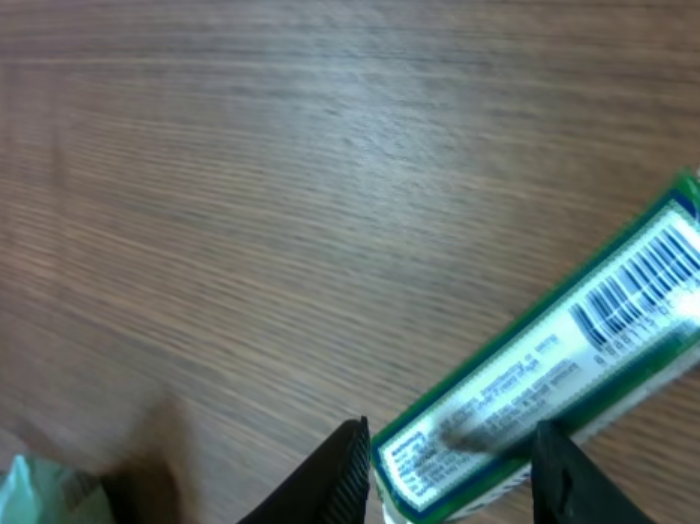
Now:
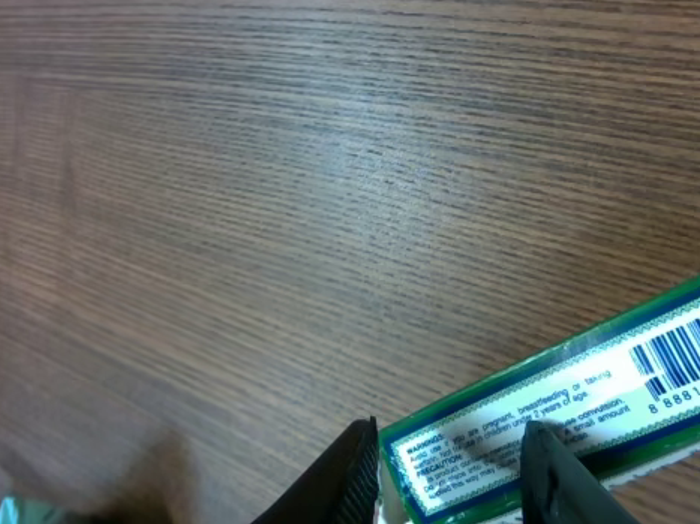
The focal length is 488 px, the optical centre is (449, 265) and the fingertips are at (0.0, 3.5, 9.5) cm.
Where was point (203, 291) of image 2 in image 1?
[186, 258]
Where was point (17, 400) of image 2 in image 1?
[28, 374]
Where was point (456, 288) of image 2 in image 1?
[410, 236]
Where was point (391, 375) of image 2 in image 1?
[358, 324]
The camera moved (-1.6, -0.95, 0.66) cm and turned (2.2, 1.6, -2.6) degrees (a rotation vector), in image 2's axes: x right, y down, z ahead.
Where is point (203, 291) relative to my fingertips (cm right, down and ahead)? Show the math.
Same point in image 1: (186, 258)
Lens distortion: small
Without the rotation = (186, 258) rotated by (-2.2, -1.6, 2.6) degrees = (168, 264)
Shift in x = 168 - 203 = -35 px
Pixels from centre = 168 - 449 = -281 px
Depth = (focal length * move right - pixels from centre * move ahead) / shift = (488 * (-1.6) - (-281) * 0.66) / (-35) = (-780.8 - (-185.46)) / (-35) = -595.34 / (-35) = 17.0 cm
Right of the camera = (x - centre x) * depth / focal length = (203 - 449) * 17.0 / 488 = -8.6 cm
Down from the camera = (y - centre y) * depth / focal length = (291 - 265) * 17.0 / 488 = 0.9 cm
Offset = (right, down, depth) - fingertips = (-8.6, 0.9, 17.0) - (0.0, 3.5, 9.5) = (-8.6, -2.6, 7.5) cm
Between the fingers? no
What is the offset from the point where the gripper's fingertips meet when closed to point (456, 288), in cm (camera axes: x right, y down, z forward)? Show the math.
Same point in image 1: (410, 236)
Lens distortion: small
Without the rotation = (410, 236) rotated by (-2.2, -1.6, 2.6) degrees = (397, 253)
Shift in x = 397 - 456 = -59 px
Pixels from centre = 397 - 449 = -52 px
Depth = (focal length * move right - pixels from centre * move ahead) / shift = (488 * (-1.6) - (-52) * 0.66) / (-59) = (-780.8 - (-34.32)) / (-59) = -746.48 / (-59) = 12.7 cm
Right of the camera = (x - centre x) * depth / focal length = (456 - 449) * 12.7 / 488 = 0.2 cm
Down from the camera = (y - centre y) * depth / focal length = (288 - 265) * 12.7 / 488 = 0.6 cm
Offset = (right, down, depth) - fingertips = (0.2, 0.6, 12.7) - (0.0, 3.5, 9.5) = (0.2, -2.9, 3.2) cm
Between the fingers? no
